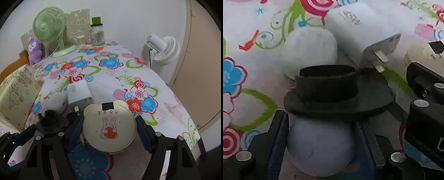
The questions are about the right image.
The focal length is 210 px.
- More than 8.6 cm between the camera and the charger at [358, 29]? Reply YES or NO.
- YES
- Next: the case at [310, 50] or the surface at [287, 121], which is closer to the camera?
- the surface at [287, 121]
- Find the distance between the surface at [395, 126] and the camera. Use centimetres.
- ~15.2 cm
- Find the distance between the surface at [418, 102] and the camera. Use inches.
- ~3.5 in
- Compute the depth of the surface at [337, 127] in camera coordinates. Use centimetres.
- ~11.2 cm
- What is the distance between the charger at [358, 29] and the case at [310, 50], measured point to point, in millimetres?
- ~45 mm
